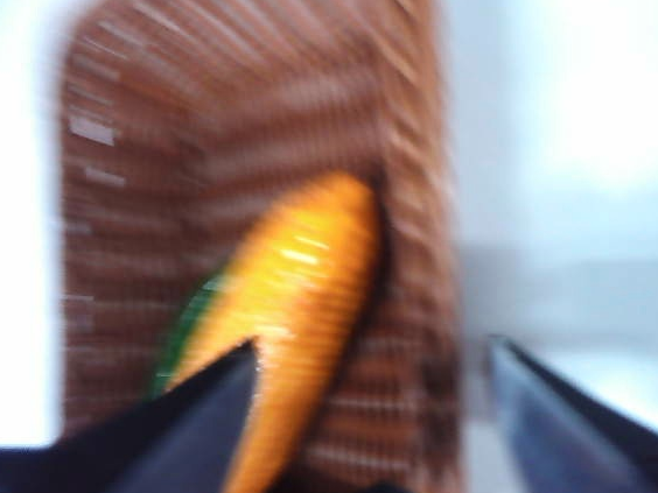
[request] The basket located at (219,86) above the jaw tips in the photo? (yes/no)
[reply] Yes.
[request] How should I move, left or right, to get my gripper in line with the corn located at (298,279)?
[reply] The corn located at (298,279)? left.
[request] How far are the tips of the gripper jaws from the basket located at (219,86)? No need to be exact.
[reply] 7 inches away.
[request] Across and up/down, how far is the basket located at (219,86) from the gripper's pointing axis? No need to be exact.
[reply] The gripper should go 3 inches to the left and 2 inches up.
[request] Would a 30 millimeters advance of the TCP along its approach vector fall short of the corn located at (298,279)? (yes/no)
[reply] yes
